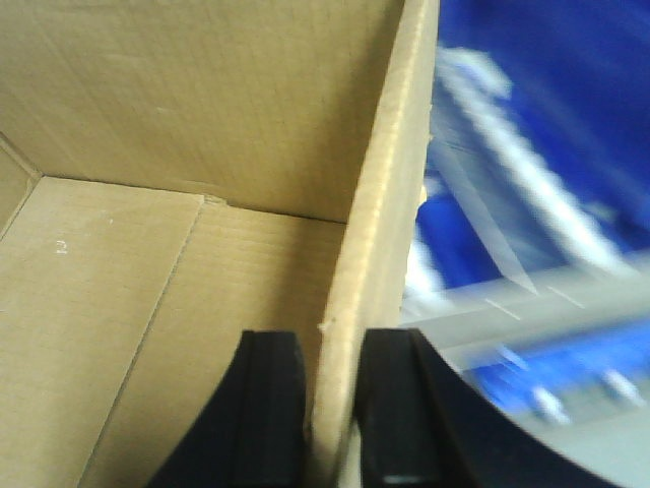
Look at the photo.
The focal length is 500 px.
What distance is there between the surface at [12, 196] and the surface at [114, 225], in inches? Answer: ~3.6 inches
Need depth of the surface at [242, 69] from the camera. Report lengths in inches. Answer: ~9.8 inches
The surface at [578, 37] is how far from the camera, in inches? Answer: ~20.4 inches
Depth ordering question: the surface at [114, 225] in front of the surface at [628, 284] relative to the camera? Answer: Yes
